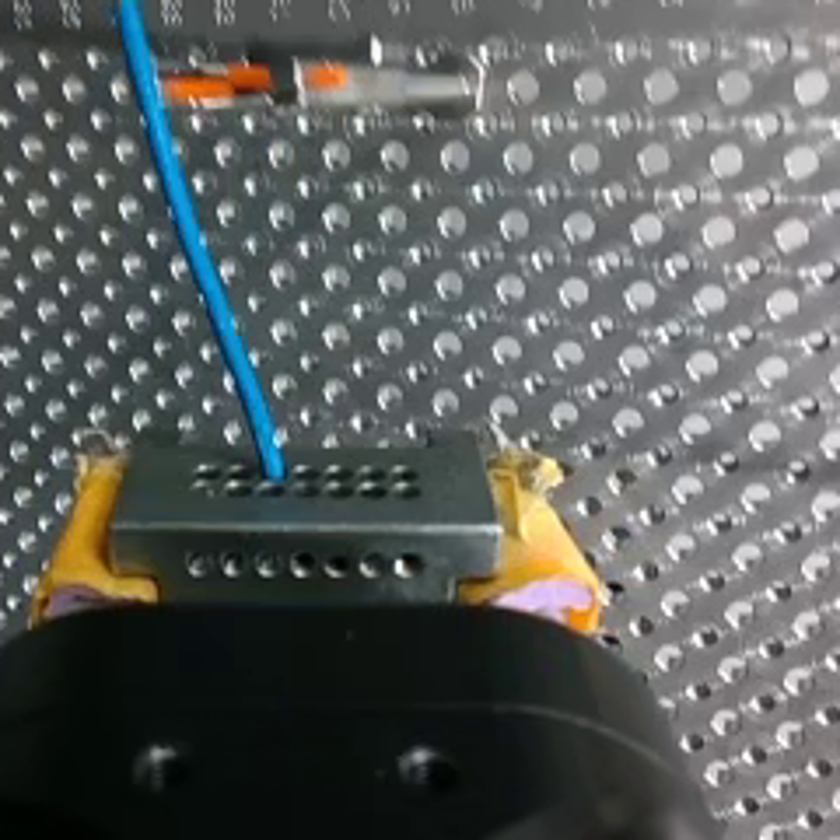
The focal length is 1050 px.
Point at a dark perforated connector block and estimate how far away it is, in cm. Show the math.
Pixel: (369, 533)
Endpoints: (112, 525), (494, 517)
Span in pixels = sqrt((494 - 112)^2 + (525 - 517)^2) = 382 px
Actual span ≈ 4.1 cm
Distance from the camera = focal length * actual span / span in pixels = 1050 * 4.1 / 382 = 11.3 cm
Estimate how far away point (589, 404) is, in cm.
34.1
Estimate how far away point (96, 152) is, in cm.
38.5
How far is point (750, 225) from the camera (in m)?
0.309
